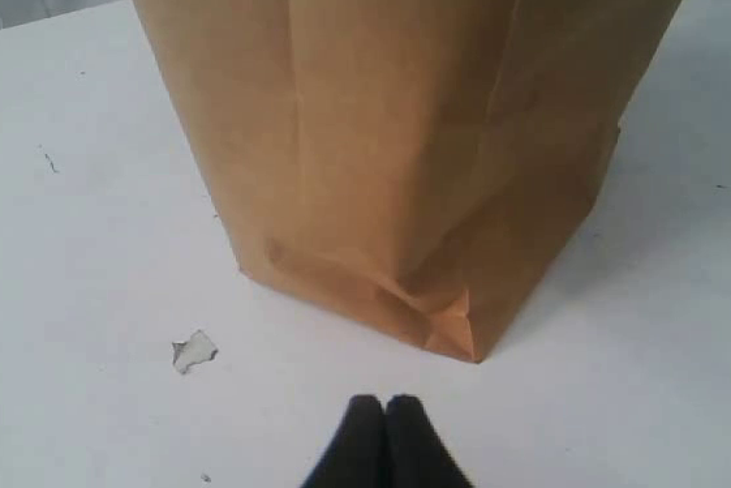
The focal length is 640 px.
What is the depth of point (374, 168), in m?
0.212
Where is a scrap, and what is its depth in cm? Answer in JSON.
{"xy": [193, 354], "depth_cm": 27.2}
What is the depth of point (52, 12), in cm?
62.3
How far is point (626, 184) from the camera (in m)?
0.352
